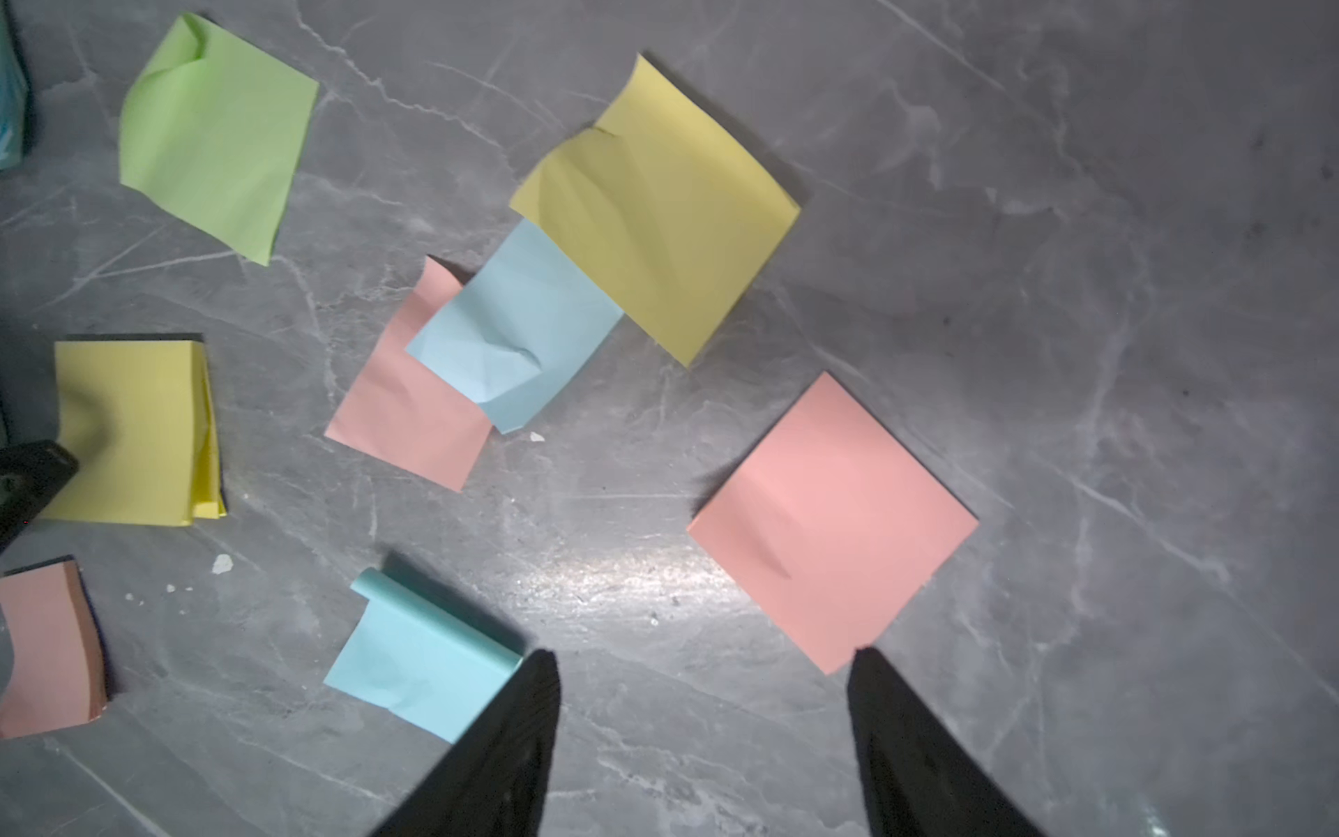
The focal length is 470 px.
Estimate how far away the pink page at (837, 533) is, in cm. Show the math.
Real span: about 7.7 cm
Opposite edges: (754, 451), (907, 602)
Span in pixels = sqrt((907 - 754)^2 + (602 - 451)^2) = 215 px
Depth = focal length * real span / span in pixels = 470 * 7.7 / 215 = 16.8 cm
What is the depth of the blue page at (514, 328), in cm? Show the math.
Real span: about 5.1 cm
Opposite edges: (466, 284), (569, 379)
Span in pixels = sqrt((569 - 466)^2 + (379 - 284)^2) = 140 px
Depth = focal length * real span / span in pixels = 470 * 5.1 / 140 = 17.1 cm
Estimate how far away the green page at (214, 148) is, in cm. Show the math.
Real span: about 7.7 cm
Opposite edges: (176, 216), (267, 55)
Span in pixels = sqrt((267 - 176)^2 + (216 - 55)^2) = 185 px
Depth = focal length * real span / span in pixels = 470 * 7.7 / 185 = 19.6 cm
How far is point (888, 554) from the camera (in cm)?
17.4
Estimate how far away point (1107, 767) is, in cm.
17.7
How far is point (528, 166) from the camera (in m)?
0.180
